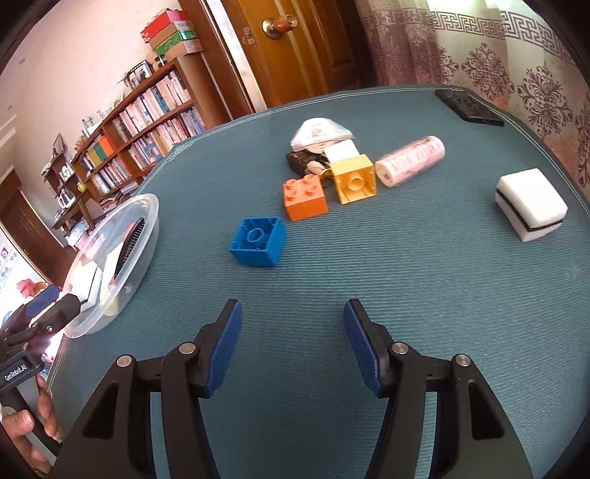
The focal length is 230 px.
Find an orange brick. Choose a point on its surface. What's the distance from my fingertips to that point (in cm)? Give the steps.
Where the fingertips would meet: at (293, 308), depth: about 12.9 cm
Orange brick: at (305, 197), depth: about 17.3 cm
Ahead = object depth - fingertip depth = 17.3 - 12.9 = 4.4 cm
Right of the fingertips: about 1.0 cm
Down from the fingertips: about -7.4 cm
Total distance = sqrt(ahead^2 + right^2 + down^2) = sqrt(4.4^2 + 1.0^2 + (-7.4)^2) = 8.7 cm
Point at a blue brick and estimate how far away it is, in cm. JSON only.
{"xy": [258, 241], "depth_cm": 15.7}
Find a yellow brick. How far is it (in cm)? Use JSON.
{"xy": [354, 179], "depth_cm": 16.5}
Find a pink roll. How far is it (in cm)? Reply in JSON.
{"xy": [411, 158], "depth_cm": 15.8}
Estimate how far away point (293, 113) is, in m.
0.38
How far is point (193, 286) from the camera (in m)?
0.18
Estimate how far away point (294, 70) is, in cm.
50.0
